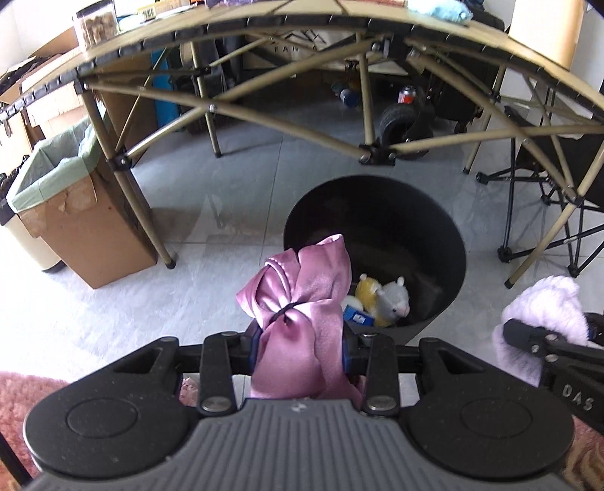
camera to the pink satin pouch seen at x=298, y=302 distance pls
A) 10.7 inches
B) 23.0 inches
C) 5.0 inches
C)

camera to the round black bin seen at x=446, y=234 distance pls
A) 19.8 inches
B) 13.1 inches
B)

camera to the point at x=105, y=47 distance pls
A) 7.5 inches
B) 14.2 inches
A)

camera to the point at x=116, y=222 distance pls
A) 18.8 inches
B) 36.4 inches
A)

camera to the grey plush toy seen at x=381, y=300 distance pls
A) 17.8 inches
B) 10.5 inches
A)

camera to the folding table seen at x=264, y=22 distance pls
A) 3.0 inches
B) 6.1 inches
B)

